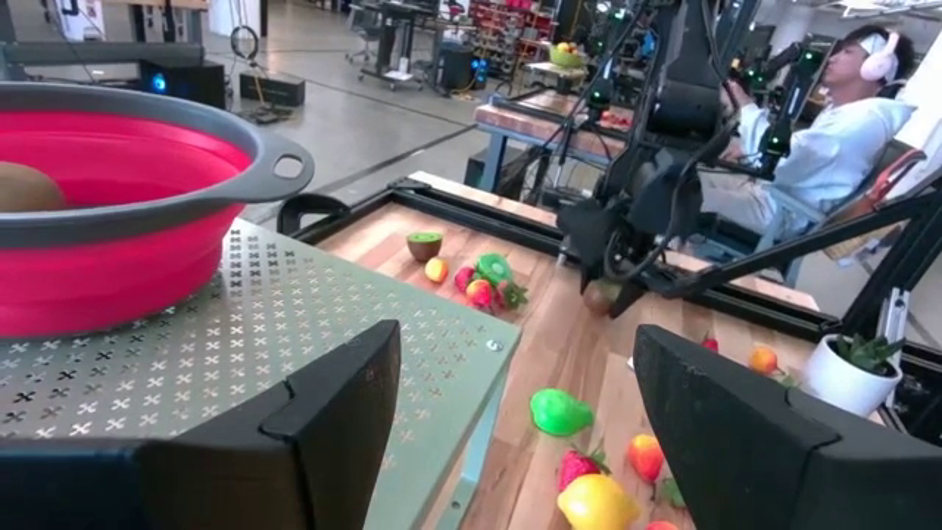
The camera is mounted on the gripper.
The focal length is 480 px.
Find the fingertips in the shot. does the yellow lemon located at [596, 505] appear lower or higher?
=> In the shot, the yellow lemon located at [596, 505] appears lower than the fingertips.
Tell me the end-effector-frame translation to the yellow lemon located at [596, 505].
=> Move the gripper 7.6 centimetres right, 21.7 centimetres down and 16.2 centimetres forward.
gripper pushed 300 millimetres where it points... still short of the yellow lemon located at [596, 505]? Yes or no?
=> No
